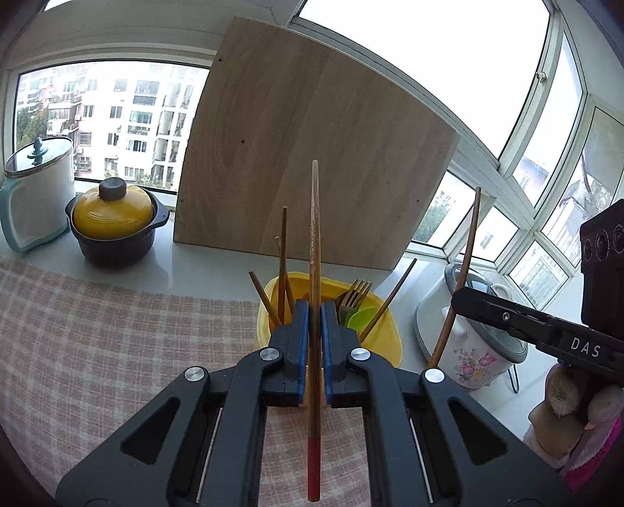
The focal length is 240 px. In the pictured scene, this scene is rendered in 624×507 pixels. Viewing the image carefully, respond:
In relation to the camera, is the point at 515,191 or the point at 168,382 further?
the point at 515,191

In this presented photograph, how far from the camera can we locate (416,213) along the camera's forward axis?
1.824 ft

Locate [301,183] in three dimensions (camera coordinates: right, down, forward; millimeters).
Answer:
(-21, -112, 424)

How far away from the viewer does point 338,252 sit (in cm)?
54.2

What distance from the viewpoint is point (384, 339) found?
0.800ft

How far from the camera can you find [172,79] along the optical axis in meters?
0.319

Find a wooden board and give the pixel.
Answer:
[312,156]

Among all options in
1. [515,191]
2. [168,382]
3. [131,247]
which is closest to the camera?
[168,382]

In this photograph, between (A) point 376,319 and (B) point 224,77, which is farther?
(B) point 224,77

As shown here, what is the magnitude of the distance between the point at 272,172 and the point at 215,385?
0.374m

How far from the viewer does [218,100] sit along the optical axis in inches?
11.75

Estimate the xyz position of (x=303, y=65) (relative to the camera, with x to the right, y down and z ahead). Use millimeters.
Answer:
(-16, -289, 306)

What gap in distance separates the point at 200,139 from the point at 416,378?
15.61 inches

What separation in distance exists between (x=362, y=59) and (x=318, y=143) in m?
0.222

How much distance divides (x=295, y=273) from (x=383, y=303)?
10.9 centimetres

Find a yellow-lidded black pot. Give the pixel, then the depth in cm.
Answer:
(115, 222), 25.4 cm

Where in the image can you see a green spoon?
(361,318)

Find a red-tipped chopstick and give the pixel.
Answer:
(314, 250)

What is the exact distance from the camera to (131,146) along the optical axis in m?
0.374

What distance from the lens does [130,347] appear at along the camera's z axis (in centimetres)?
21.8

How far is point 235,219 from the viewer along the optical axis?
0.420 meters

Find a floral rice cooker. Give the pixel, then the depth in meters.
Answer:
[468,347], 0.320 meters

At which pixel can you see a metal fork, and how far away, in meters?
(353, 298), 0.275 meters
